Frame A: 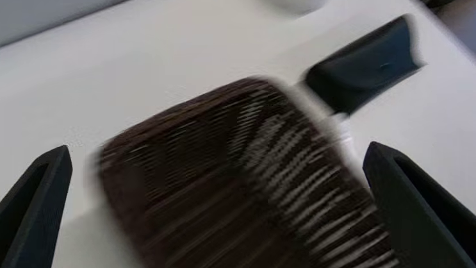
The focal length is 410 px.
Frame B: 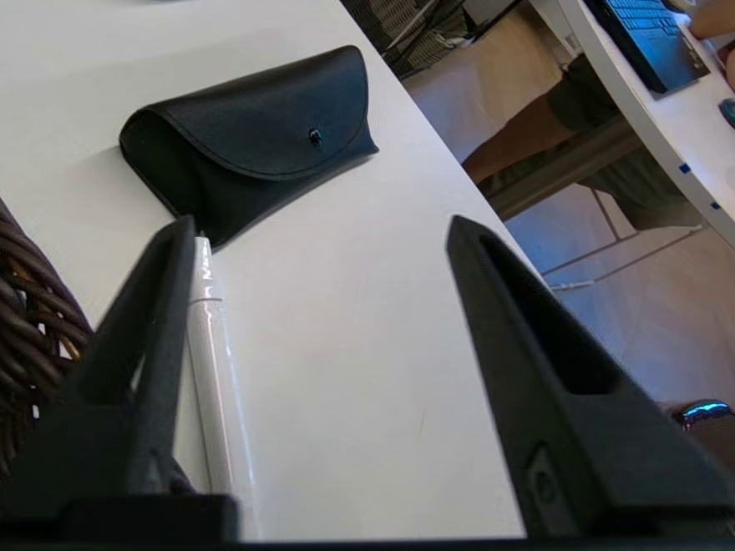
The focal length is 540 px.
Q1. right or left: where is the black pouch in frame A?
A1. Right

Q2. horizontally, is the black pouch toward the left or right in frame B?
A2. Left

